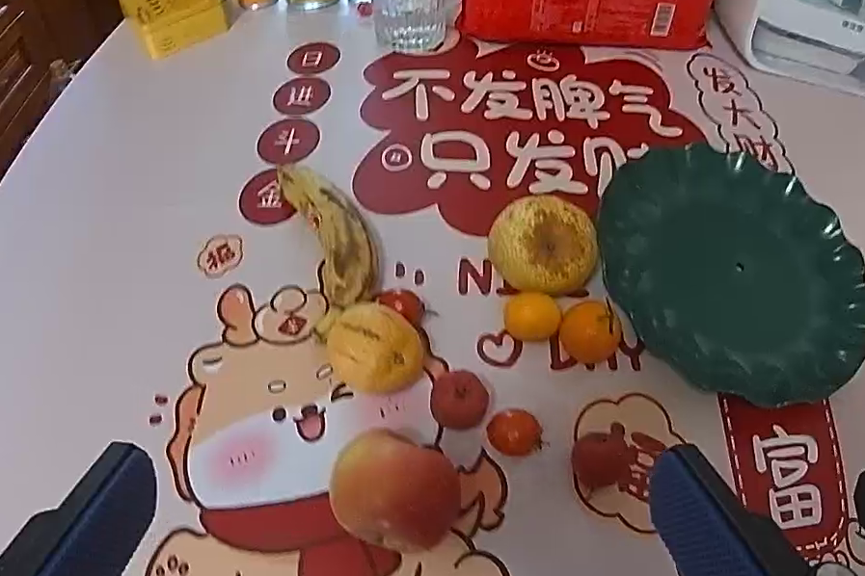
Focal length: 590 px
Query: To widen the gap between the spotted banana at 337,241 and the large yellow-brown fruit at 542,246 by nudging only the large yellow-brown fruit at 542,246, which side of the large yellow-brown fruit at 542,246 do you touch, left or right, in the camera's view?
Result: left
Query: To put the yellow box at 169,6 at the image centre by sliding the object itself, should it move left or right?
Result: right
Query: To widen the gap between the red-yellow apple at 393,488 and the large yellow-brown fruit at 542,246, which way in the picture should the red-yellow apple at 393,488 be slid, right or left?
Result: left
